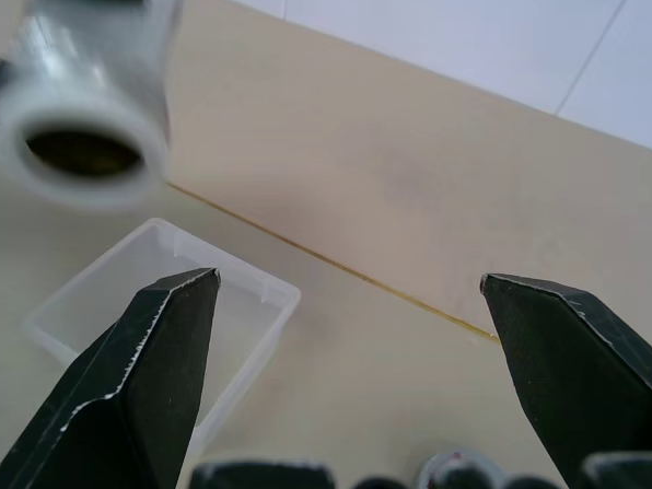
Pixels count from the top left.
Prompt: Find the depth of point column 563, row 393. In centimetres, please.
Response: 7 cm, roughly.

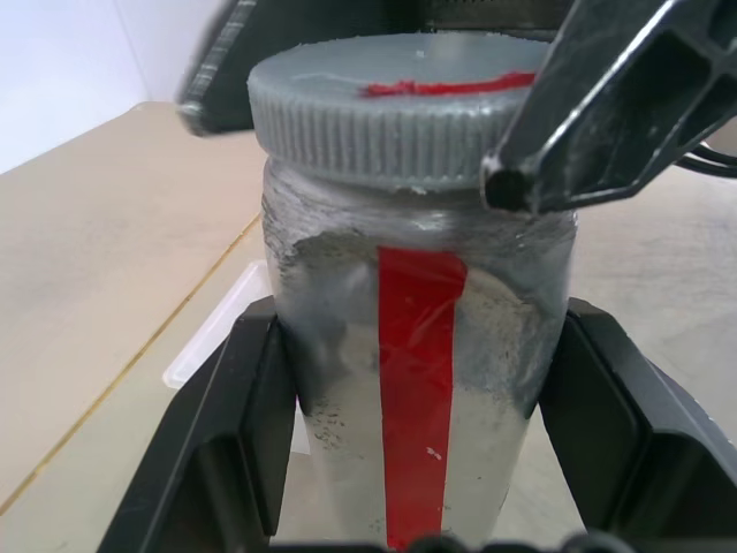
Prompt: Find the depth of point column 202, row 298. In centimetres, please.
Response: 30 cm, roughly.

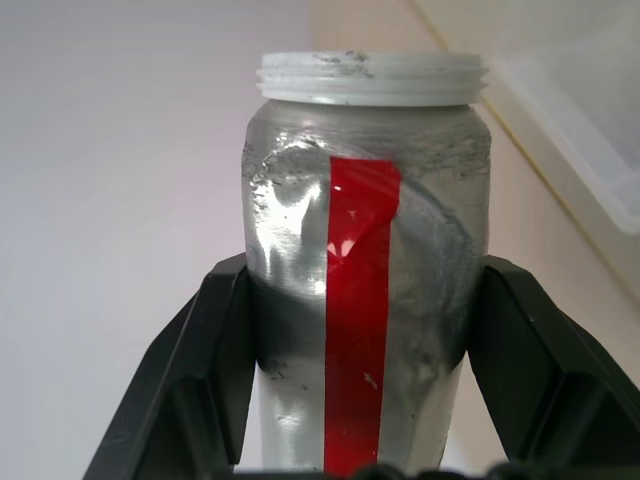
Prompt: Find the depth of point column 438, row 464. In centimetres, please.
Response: 10 cm, roughly.

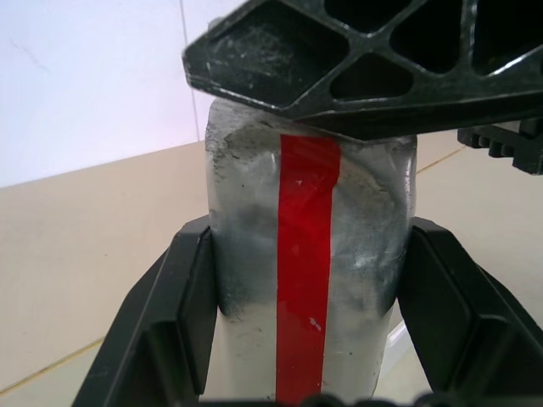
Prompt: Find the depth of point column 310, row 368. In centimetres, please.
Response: 8 cm, roughly.

